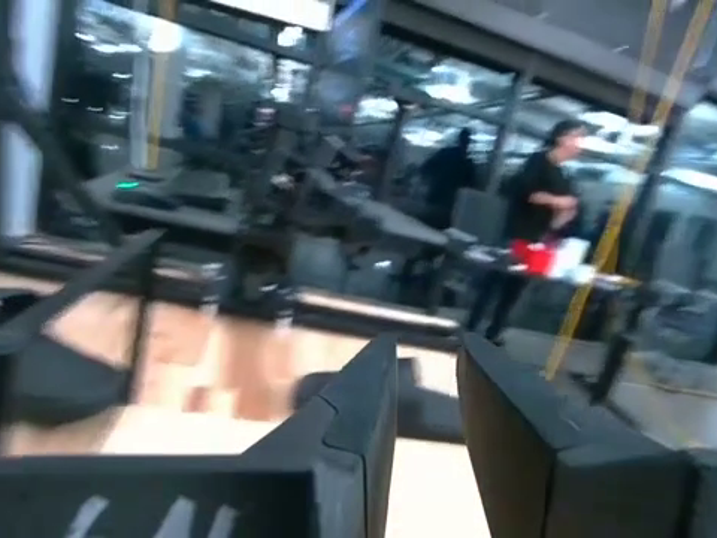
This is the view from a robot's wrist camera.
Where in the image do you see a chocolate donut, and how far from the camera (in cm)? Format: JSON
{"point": null, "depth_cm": null}
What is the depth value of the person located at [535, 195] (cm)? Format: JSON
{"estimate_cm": 277}
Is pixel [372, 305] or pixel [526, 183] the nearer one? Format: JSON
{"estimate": "pixel [372, 305]"}
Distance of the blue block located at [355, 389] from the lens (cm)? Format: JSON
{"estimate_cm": null}
